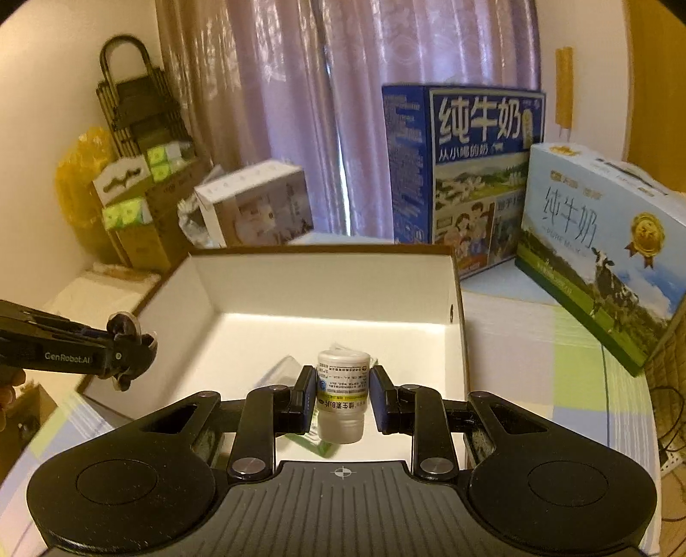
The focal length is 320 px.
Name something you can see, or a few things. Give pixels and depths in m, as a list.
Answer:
- blue milk carton case (463, 172): 0.355 m
- checked tablecloth (579, 377): 0.302 m
- white pill bottle (342, 398): 0.125 m
- pale milk gift box (600, 240): 0.294 m

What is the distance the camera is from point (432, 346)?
1.240ft

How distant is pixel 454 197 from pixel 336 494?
1.266 ft

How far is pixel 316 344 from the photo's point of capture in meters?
0.405

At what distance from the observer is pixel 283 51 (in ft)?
3.672

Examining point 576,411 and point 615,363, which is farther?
point 615,363

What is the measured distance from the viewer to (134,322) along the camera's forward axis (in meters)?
0.229

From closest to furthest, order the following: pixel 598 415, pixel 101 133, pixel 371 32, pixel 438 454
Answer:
pixel 438 454 → pixel 598 415 → pixel 371 32 → pixel 101 133

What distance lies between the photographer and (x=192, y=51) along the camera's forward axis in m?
1.228

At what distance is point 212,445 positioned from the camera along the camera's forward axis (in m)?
0.074

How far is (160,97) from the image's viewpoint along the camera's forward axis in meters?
1.420

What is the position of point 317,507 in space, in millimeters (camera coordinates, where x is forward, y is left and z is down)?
(47, 4, 36)

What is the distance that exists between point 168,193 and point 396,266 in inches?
42.48

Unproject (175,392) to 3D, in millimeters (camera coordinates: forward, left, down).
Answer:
(363, 217, 124)

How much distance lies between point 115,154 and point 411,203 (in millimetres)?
1564

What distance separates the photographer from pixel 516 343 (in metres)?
0.361

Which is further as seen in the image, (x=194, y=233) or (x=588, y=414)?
(x=194, y=233)

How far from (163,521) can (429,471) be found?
0.167 feet
